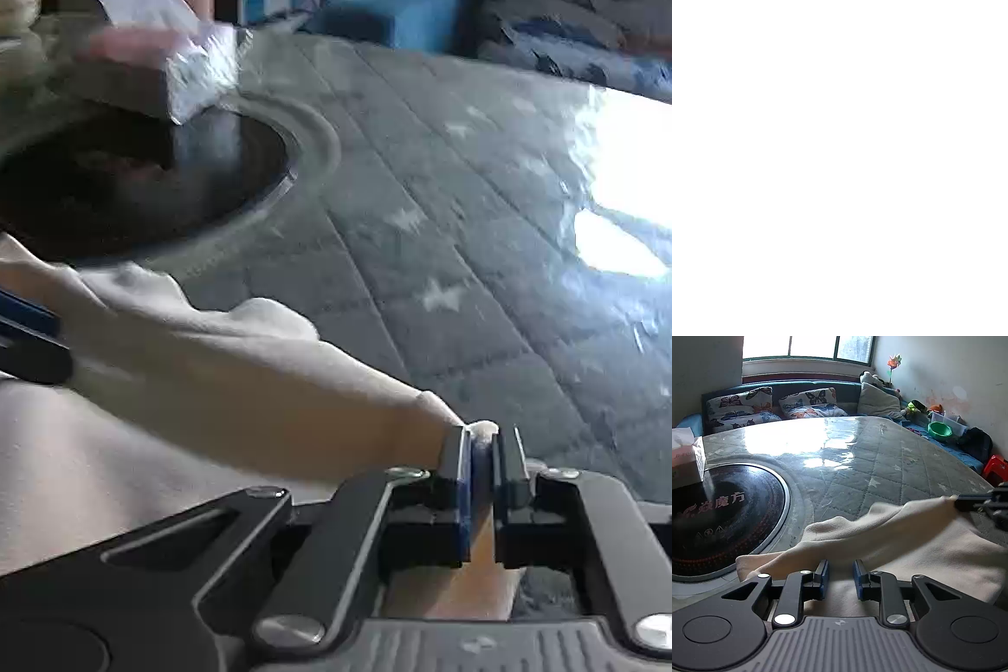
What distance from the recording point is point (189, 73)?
0.467 metres

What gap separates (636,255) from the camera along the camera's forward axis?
32.8 cm

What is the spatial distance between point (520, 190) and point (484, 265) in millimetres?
93

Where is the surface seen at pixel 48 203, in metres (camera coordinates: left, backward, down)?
(0.190, -0.385, -0.080)

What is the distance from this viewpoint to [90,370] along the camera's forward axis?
0.236 meters

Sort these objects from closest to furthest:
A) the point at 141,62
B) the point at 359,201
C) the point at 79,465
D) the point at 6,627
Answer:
the point at 6,627 < the point at 79,465 < the point at 359,201 < the point at 141,62

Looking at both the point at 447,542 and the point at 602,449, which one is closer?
the point at 447,542

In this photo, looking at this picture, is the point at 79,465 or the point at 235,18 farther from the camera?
the point at 235,18

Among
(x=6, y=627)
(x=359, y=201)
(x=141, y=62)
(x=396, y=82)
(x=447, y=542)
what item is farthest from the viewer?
(x=396, y=82)

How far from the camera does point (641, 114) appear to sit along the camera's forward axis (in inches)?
19.72

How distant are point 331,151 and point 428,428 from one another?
29.3cm

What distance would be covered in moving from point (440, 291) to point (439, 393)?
6.8cm

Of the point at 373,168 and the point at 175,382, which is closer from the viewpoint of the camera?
the point at 175,382

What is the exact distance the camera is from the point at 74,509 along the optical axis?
180 mm

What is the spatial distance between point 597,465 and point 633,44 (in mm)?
1659

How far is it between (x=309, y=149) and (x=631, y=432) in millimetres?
289

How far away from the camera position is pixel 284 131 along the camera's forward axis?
45.6 cm

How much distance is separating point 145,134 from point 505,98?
0.300 metres

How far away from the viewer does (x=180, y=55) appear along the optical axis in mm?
452

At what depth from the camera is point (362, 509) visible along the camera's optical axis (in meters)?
0.091

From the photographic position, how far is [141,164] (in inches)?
16.59

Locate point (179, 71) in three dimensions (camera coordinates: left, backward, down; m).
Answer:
(0.127, -0.456, -0.196)

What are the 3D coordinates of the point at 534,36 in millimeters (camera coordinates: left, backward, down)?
(-499, -1522, -794)
